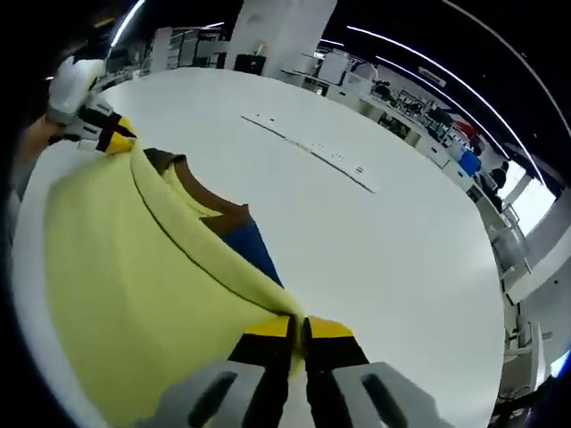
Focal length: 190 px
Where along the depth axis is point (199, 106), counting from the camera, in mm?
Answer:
Roughly 325 mm
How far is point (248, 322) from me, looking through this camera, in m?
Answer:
Roughly 0.114 m
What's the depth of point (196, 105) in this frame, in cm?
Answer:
Roughly 32.8 cm
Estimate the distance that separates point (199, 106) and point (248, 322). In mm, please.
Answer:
Roughly 448 mm
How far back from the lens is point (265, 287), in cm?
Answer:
Roughly 12.3 cm
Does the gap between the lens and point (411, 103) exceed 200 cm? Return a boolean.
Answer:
True
